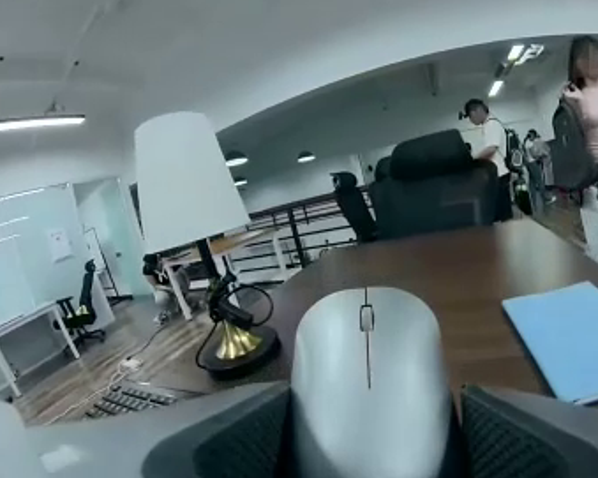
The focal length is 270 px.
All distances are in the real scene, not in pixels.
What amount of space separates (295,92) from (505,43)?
236.9 cm

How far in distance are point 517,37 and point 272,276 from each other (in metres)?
4.435

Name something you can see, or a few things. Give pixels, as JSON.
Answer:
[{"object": "grey mouse", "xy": [367, 411]}]

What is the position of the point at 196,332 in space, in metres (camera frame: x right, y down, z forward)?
(-1.155, 0.999, 2.881)

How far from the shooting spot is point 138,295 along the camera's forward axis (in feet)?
18.573

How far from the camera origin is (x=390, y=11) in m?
2.221

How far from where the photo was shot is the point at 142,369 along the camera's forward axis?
232.0cm

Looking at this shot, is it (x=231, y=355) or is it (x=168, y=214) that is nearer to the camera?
(x=168, y=214)

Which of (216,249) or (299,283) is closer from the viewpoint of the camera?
(299,283)

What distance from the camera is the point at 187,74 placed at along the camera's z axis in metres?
3.671

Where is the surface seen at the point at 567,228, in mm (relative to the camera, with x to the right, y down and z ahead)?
(3736, -213, 2527)

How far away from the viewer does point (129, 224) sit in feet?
16.487

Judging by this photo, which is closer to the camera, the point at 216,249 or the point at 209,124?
the point at 209,124

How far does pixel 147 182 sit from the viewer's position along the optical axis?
1.220 feet

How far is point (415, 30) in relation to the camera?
2169 millimetres

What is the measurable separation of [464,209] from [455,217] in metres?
0.055

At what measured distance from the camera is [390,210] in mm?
1276

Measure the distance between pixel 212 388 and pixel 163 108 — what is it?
15.917ft
